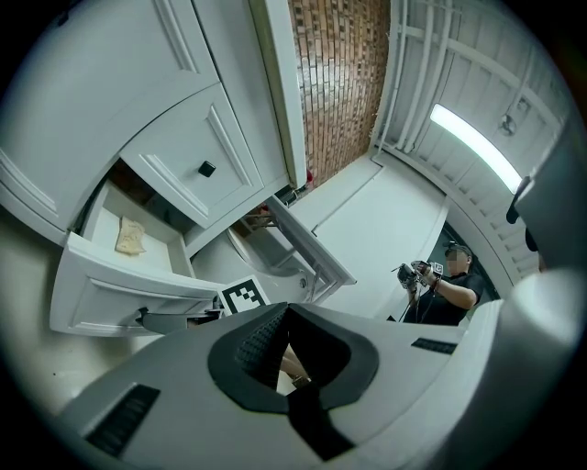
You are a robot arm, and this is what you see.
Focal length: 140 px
Is point x=397, y=214 at less than 60cm from the camera?
Options: No | Yes
No

Kindly provide the distance between point x=210, y=196 and point x=397, y=214.
Options: 161.3cm | 75.9cm
161.3cm

Camera-to-point x=210, y=196 range?
Options: 11.3cm | 52.5cm | 18.8cm | 31.4cm
31.4cm

Which has more distance from the camera: point x=290, y=191 or point x=252, y=321?
Options: point x=252, y=321 | point x=290, y=191
point x=290, y=191

Please give distance of point x=403, y=178 from point x=244, y=212.
Options: 38.7cm | 114.1cm | 66.5cm | 195.9cm
195.9cm

Find the distance between point x=265, y=117 and the camera.
Options: 25.5cm | 81.1cm | 45.4cm | 144.8cm
25.5cm

How far away does point x=403, y=178 sit from the point where this was shot?
Options: 722.1cm | 419.6cm | 243.9cm | 141.7cm
141.7cm

